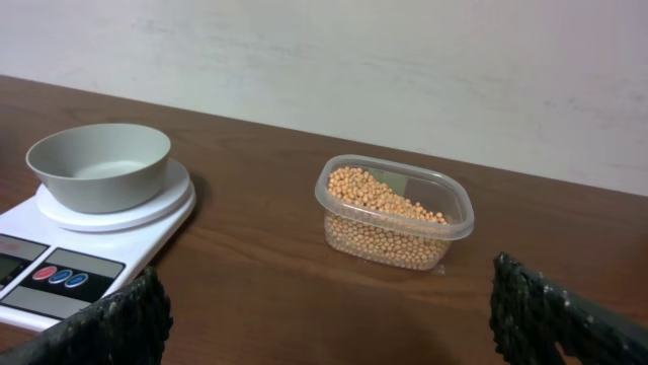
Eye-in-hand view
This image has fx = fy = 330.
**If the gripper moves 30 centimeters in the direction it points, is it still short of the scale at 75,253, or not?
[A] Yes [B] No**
B

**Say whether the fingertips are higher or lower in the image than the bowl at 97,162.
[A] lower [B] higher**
A

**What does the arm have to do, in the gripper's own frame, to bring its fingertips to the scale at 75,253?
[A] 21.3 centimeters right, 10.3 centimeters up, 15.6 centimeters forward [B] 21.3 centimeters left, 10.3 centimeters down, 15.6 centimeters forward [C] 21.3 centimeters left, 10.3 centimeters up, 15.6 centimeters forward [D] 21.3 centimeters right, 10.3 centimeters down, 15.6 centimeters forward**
B

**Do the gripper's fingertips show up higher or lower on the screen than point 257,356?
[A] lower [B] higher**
B

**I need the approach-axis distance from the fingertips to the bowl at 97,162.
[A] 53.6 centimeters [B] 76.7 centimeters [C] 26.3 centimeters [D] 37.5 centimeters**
C

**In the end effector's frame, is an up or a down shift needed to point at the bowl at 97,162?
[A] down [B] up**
A

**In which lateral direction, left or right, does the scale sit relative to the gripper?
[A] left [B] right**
A

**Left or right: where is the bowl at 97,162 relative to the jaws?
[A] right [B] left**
B

